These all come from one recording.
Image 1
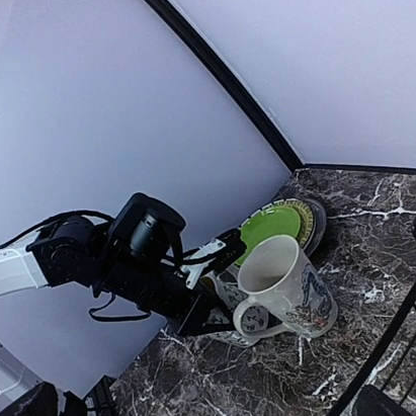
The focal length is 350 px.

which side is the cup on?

right

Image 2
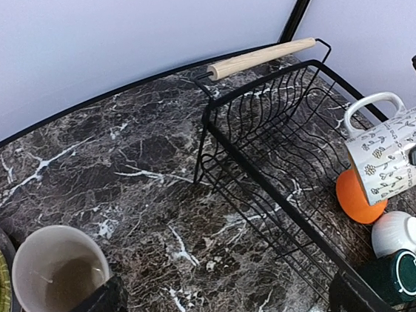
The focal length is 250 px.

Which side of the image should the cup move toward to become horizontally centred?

right

